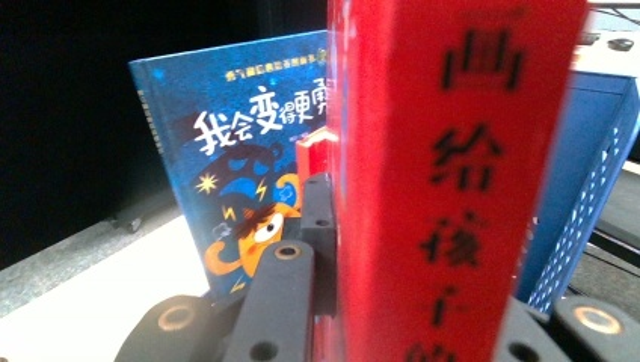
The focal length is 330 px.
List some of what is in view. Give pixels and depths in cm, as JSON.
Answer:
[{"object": "cover", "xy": [242, 181], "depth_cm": 29.0}]

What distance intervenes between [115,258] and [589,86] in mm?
577

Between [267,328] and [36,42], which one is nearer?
[267,328]

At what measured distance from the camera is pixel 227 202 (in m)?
0.285

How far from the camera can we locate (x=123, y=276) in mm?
440

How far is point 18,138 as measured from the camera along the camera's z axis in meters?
0.927

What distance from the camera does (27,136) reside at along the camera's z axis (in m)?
0.942

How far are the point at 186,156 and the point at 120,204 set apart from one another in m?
1.153

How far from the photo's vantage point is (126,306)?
1.305 ft

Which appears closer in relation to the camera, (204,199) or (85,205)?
(204,199)

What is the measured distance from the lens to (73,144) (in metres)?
1.034

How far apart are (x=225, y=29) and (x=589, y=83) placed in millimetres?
1503

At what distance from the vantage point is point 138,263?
46.0 centimetres

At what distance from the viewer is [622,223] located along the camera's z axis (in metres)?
0.858

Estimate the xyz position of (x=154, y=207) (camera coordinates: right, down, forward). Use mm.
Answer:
(-684, 109, 1364)

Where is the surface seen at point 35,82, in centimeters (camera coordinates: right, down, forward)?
(-80.2, -28.1, 92.1)

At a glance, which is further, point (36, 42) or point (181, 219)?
point (36, 42)

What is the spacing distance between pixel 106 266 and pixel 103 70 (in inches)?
33.26
